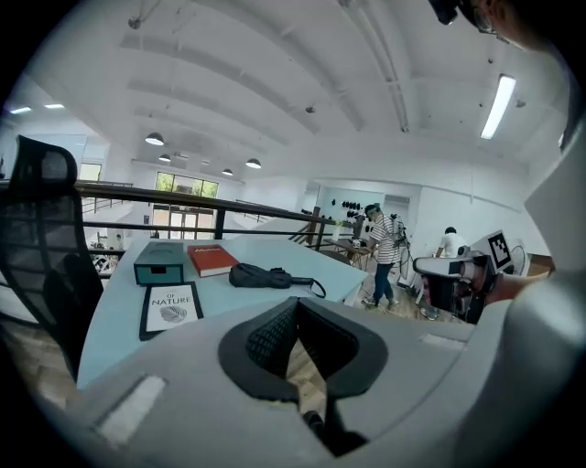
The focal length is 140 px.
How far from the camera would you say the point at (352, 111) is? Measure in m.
Somewhere near 2.545 m.

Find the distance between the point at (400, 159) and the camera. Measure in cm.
251.9 cm, roughly.

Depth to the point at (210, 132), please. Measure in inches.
Somewhere near 158.4 in.

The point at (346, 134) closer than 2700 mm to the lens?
No.

